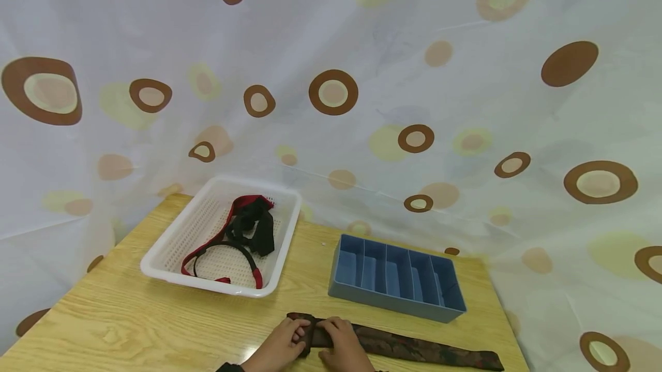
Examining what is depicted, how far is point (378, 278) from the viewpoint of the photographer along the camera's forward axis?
0.678 metres

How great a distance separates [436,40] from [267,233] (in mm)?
599

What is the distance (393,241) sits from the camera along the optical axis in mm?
796

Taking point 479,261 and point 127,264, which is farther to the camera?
point 479,261

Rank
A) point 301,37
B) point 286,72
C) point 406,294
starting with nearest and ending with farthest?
point 301,37
point 286,72
point 406,294

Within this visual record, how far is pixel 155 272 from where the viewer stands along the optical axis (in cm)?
48.9

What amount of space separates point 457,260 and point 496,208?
0.755ft

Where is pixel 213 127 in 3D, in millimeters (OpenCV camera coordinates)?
(-255, -150, 585)

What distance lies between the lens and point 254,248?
0.644 metres

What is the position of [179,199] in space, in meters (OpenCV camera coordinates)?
(-0.426, 0.041, 0.750)

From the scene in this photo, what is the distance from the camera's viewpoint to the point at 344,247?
2.374ft

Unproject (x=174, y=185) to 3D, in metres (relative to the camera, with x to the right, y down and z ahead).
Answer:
(-0.430, -0.005, 0.731)

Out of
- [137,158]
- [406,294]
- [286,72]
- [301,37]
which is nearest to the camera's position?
[301,37]

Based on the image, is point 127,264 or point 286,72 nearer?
point 286,72

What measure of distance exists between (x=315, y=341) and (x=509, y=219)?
1.858 ft

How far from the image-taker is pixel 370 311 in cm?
60.6

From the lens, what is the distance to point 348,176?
669 millimetres

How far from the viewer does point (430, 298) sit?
2.172 feet

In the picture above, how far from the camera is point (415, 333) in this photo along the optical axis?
573 millimetres

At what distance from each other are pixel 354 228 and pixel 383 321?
0.940 feet

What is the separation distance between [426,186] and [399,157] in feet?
0.378

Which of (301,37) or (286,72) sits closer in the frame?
(301,37)

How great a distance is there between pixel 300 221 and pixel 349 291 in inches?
10.63
